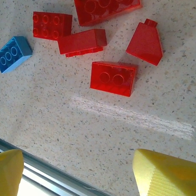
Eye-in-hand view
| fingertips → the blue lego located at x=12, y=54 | 8.3 inches |
